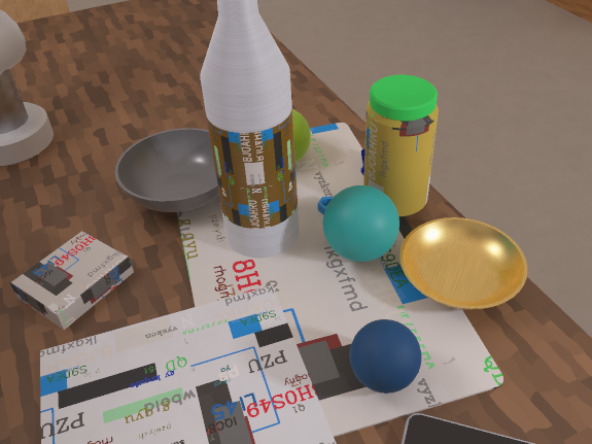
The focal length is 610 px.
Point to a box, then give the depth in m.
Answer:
(72,279), 0.577 m

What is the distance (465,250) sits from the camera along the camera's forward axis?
0.601 meters

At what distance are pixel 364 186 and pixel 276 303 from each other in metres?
0.137

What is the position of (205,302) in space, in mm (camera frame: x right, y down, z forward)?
(-84, 74, 576)

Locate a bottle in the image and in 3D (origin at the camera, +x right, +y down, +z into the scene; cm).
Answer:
(248, 108), at (-3.8, -9.2, 49.8)

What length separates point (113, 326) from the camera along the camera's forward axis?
56.3 cm

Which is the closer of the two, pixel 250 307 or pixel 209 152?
pixel 250 307

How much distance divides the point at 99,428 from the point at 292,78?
557 millimetres

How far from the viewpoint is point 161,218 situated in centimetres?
66.8

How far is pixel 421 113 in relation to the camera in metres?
0.562

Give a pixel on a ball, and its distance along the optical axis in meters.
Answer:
[385, 355], 0.461 meters

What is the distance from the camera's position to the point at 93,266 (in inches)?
23.17

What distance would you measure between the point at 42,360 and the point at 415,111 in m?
0.393

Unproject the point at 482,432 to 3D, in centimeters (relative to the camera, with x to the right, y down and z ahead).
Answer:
(14.0, 15.7, 46.1)

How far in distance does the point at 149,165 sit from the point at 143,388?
0.945 ft

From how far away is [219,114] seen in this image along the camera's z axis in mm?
509

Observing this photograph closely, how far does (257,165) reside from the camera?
53.7 centimetres

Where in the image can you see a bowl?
[463, 263]

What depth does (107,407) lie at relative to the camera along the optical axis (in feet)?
1.642
